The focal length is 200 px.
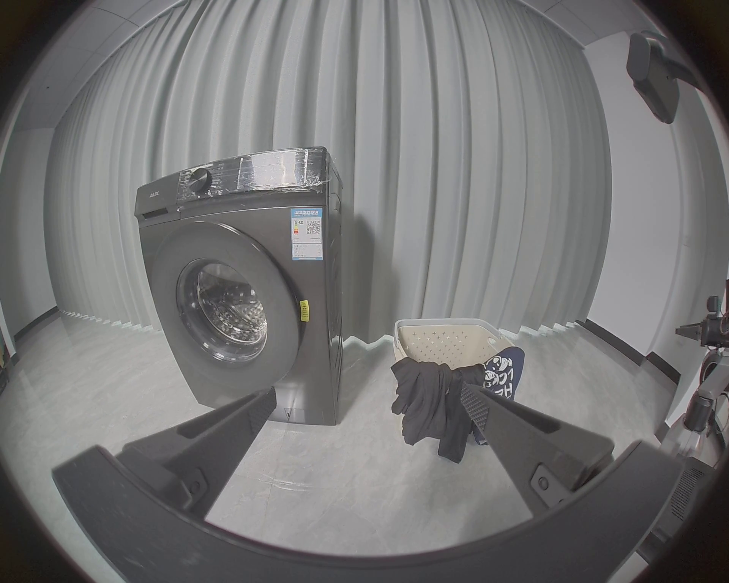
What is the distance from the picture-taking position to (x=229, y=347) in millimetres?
517

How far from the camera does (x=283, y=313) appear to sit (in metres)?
0.410

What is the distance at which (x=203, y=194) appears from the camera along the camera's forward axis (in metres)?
0.338

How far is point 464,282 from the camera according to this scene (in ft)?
3.467

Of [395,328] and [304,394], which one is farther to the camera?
[395,328]

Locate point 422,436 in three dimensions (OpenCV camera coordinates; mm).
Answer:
(168, 422, 480)

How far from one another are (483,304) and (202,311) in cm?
140.2

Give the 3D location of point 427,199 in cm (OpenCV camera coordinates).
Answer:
(29.6, -42.8, 84.6)

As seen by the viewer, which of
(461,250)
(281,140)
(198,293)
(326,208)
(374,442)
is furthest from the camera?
(461,250)

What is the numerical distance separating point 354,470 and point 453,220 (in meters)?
1.105

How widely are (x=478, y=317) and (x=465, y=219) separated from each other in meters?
0.603

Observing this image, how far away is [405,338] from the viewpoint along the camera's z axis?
708 mm

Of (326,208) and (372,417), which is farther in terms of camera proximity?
(372,417)

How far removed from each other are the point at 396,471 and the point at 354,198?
1102 mm

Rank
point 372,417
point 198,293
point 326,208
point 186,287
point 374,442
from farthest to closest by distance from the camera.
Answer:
point 372,417, point 374,442, point 198,293, point 186,287, point 326,208

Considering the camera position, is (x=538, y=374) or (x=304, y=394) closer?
(x=304, y=394)

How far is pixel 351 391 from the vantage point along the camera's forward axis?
2.604 feet

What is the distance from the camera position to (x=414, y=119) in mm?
749

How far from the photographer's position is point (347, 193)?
86.1cm

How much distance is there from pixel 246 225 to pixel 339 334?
484 millimetres

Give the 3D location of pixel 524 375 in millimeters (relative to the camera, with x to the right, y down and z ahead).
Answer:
(846, 449, 816)

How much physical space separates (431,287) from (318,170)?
0.881 meters

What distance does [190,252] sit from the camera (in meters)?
0.369
